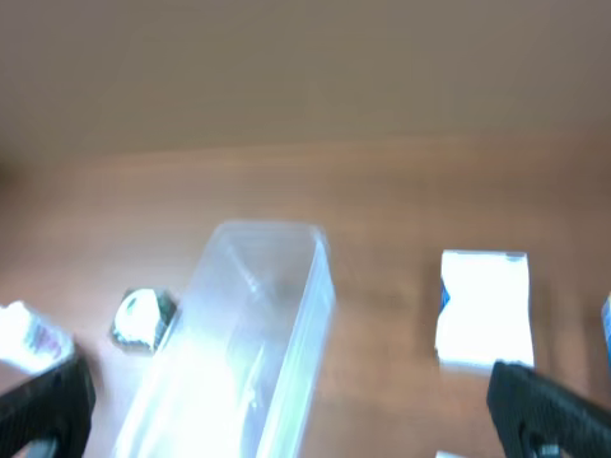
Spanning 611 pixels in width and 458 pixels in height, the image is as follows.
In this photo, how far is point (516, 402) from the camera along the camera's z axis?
0.280 ft

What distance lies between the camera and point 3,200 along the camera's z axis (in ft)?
2.892

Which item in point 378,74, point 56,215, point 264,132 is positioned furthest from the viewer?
point 56,215

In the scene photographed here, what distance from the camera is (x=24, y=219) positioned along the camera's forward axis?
809mm

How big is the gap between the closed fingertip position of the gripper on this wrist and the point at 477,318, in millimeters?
365

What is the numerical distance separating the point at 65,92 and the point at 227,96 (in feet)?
0.980

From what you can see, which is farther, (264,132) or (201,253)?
(264,132)

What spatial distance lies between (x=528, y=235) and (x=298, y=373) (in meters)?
0.318

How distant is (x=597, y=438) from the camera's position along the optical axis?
6.4 cm

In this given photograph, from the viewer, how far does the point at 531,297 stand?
1.450 feet

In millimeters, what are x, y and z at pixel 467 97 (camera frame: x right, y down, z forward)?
(207, -168, 526)

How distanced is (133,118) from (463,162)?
54.3 cm

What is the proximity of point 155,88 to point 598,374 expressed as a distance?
0.665m

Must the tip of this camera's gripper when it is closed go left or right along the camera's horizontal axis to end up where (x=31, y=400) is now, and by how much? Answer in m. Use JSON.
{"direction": "left", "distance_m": 0.047}

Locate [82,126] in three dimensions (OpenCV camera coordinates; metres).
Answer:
(-0.410, -0.188, 0.748)

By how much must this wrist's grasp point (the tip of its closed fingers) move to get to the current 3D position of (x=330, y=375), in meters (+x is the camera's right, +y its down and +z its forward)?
(0.028, 0.123, 0.347)

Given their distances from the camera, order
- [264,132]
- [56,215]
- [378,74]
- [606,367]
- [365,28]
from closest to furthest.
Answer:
[606,367]
[365,28]
[378,74]
[264,132]
[56,215]

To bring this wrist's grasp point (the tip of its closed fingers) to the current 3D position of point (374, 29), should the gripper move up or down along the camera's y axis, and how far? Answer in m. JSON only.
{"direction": "up", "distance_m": 0.269}

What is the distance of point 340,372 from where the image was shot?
1.449 ft

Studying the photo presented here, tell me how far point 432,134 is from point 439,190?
8.2 centimetres

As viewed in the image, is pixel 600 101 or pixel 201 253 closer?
pixel 600 101

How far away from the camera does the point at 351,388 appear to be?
42.8 cm

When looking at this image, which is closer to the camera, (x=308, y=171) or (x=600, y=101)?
(x=600, y=101)

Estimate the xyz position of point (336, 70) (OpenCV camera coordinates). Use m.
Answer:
(0.041, -0.208, 0.540)

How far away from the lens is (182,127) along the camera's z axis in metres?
0.691

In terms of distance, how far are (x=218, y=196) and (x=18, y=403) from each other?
0.638 m

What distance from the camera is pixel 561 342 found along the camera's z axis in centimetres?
40.5
